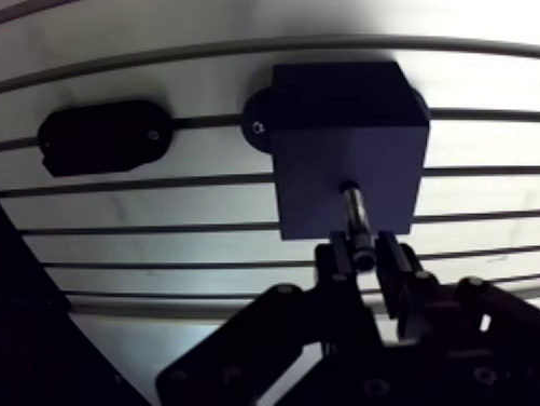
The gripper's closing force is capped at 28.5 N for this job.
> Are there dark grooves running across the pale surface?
Yes, several.
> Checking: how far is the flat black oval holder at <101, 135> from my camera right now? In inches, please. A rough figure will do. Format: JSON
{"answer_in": 10}
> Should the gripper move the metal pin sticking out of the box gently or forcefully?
Gently
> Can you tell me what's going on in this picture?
A dark robot gripper is reaching toward a metal pin on a dark blue box, with a flat black piece nearby on a pale slotted surface.
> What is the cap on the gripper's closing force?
The closing force is capped at 28.5 N.
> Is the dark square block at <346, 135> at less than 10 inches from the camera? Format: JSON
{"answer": true}
